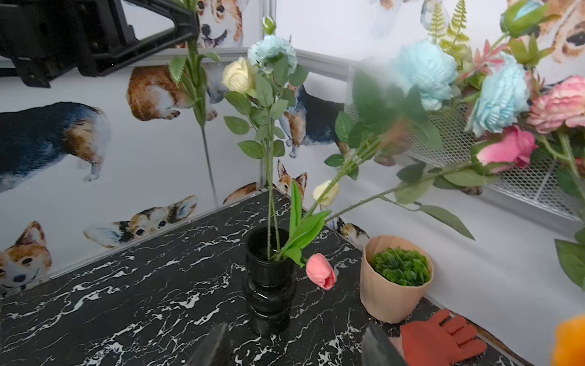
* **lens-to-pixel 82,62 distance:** 18.5 cm
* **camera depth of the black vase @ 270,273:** 45.7 cm
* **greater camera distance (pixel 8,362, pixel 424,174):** pixel 8,362
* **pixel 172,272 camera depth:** 64.6 cm
